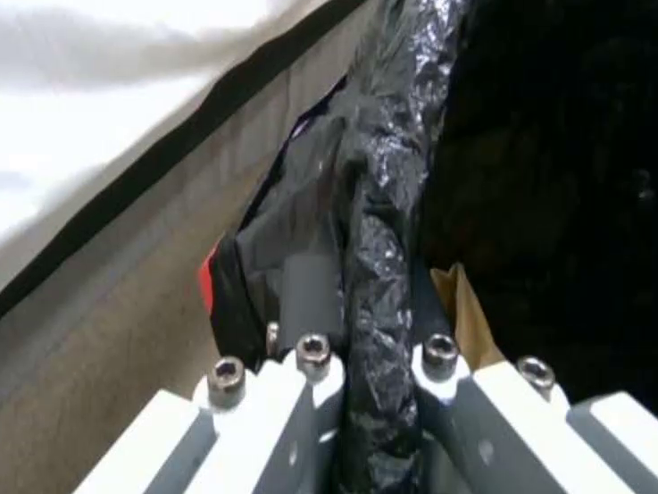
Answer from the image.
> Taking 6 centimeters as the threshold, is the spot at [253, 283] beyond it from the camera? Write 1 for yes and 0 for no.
1
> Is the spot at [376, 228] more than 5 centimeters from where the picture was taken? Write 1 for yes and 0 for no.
1
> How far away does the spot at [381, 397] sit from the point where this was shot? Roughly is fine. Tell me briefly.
That's 9 centimeters.
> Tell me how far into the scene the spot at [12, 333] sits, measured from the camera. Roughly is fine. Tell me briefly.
I'd say 45 centimeters.
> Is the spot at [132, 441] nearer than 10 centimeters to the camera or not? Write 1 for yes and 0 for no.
1
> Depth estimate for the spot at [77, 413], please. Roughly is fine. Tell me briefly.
48 centimeters or so.
